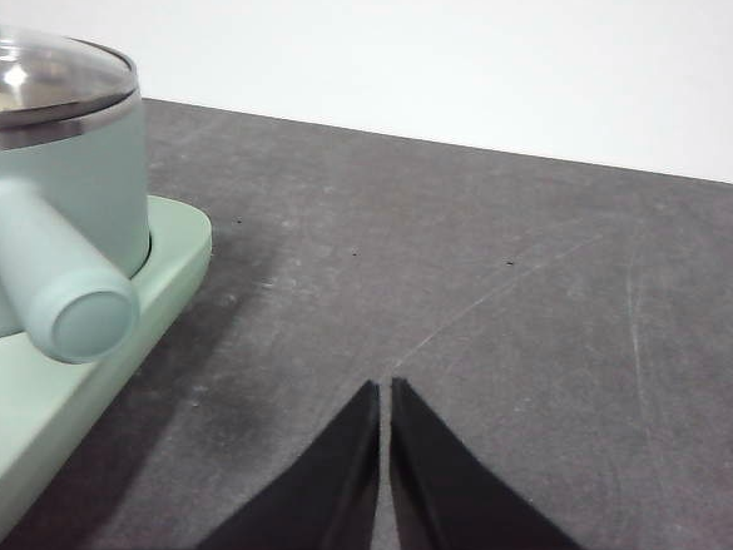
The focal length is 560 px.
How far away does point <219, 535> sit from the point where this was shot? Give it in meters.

0.071m or so.

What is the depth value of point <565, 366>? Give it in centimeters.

It's roughly 35.3cm from the lens.

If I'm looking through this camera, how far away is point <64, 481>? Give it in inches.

The camera is 9.8in from point <64, 481>.

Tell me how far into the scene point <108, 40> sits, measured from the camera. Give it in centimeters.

Roughly 71.6cm from the viewpoint.

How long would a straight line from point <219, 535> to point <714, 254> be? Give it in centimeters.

About 55.9cm apart.

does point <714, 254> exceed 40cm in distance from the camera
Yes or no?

Yes

